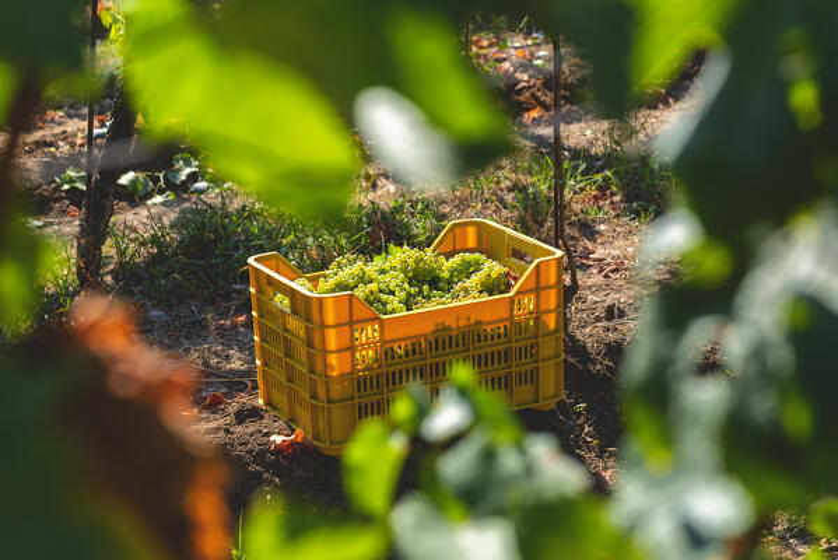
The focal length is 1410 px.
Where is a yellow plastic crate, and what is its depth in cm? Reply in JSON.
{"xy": [410, 346], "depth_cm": 258.2}
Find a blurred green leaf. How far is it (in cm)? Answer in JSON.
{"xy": [374, 468], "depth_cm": 114.7}
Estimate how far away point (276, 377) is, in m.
2.708
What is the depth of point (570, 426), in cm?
277.3
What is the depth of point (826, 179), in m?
1.100
